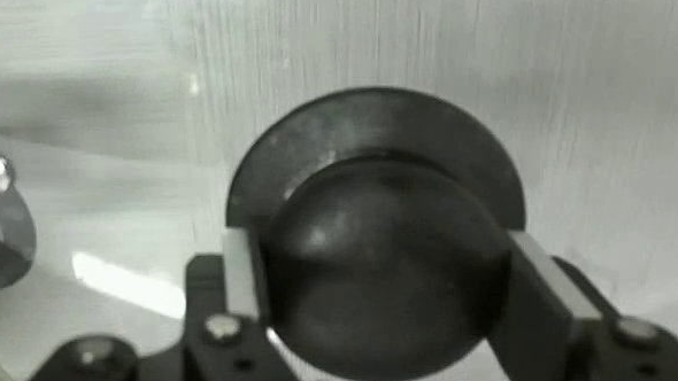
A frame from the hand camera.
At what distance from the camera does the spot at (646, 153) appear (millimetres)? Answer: 449 mm from the camera.
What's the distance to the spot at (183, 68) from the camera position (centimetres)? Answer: 39.2 cm from the camera.
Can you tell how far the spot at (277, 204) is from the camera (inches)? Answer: Its depth is about 6.7 in.
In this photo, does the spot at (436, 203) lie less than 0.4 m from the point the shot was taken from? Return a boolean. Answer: True
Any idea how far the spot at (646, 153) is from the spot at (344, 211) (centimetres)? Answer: That's roughly 33.0 cm.
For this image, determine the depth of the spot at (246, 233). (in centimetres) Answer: The depth is 16.0 cm.
